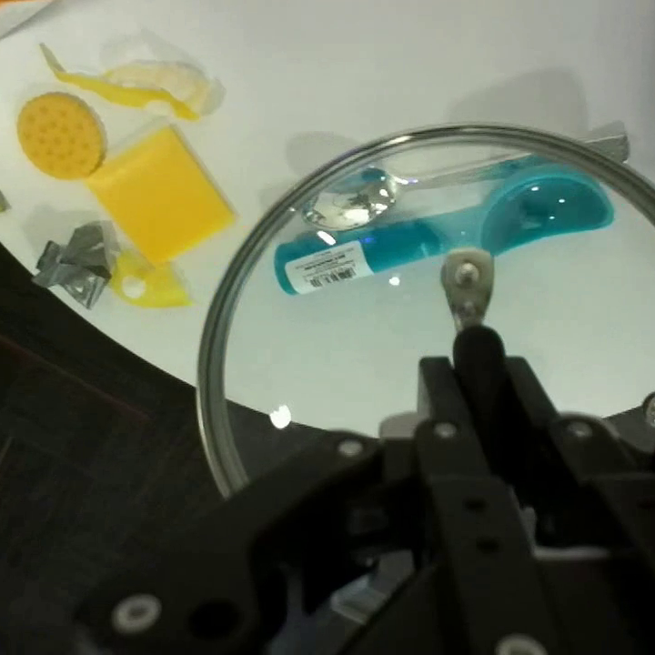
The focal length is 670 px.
What width must the gripper clear to close on the yellow disc located at [59, 130] (millimetres)? Leave out the unit.

50

How much distance separates the camera from the yellow disc located at [59, 130] (millimetres)? Leave out the unit.

375

